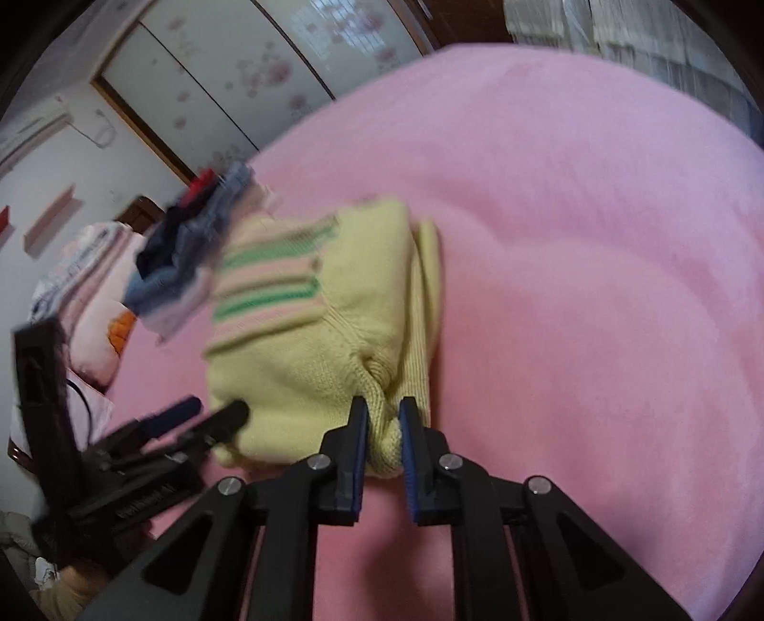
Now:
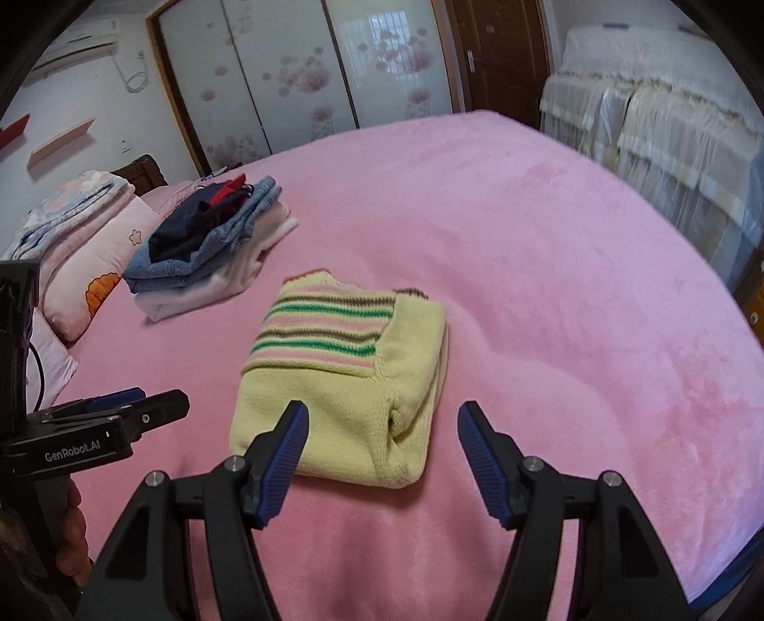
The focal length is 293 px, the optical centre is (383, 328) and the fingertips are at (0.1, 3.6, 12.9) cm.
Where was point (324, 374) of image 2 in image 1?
[275, 337]
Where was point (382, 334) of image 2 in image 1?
[324, 260]
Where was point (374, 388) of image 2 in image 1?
[331, 334]
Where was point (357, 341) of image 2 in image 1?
[303, 281]
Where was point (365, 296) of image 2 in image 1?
[305, 226]
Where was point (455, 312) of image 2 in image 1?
[445, 214]
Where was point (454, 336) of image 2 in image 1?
[447, 240]
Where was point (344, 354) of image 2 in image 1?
[290, 302]
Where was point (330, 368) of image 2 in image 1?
[276, 325]
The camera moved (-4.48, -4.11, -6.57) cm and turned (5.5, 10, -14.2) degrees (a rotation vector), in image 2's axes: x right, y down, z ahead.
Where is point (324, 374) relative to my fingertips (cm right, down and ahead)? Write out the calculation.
In image 1: (275, 337)
Lens distortion: small
With the camera's turn undone = (275, 337) rotated by (-5.5, -10, 14.2) degrees = (210, 331)
Shift in x = 210 - 324 = -114 px
Pixels from centre = 210 - 383 = -173 px
Depth = (focal length * move right - pixels from centre * move ahead) / shift = (293 * (-4.48) - (-173) * (-6.57)) / (-114) = (-1312.64 - 1136.61) / (-114) = -2449.25 / (-114) = 21.5 cm
Right of the camera = (x - centre x) * depth / focal length = (324 - 383) * 21.5 / 293 = -4.3 cm
Down from the camera = (y - centre y) * depth / focal length = (374 - 328) * 21.5 / 293 = 3.4 cm
From the fingertips = (right, down, depth) - fingertips = (-4.3, 3.4, 21.5) - (0.1, 3.6, 12.9) = (-4.4, -0.2, 8.6) cm
Is that point where the fingertips would close? no
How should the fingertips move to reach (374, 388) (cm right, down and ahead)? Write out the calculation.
In image 1: (331, 334)
Lens distortion: small
With the camera's turn undone = (331, 334) rotated by (-5.5, -10, 14.2) degrees = (273, 343)
Shift in x = 273 - 374 = -101 px
Pixels from centre = 273 - 383 = -110 px
Depth = (focal length * move right - pixels from centre * move ahead) / shift = (293 * (-4.48) - (-110) * (-6.57)) / (-101) = (-1312.64 - 722.7) / (-101) = -2035.34 / (-101) = 20.2 cm
Right of the camera = (x - centre x) * depth / focal length = (374 - 383) * 20.2 / 293 = -0.6 cm
Down from the camera = (y - centre y) * depth / focal length = (388 - 328) * 20.2 / 293 = 4.1 cm
From the fingertips = (right, down, depth) - fingertips = (-0.6, 4.1, 20.2) - (0.1, 3.6, 12.9) = (-0.7, 0.5, 7.3) cm
Is that point where the fingertips would close? no
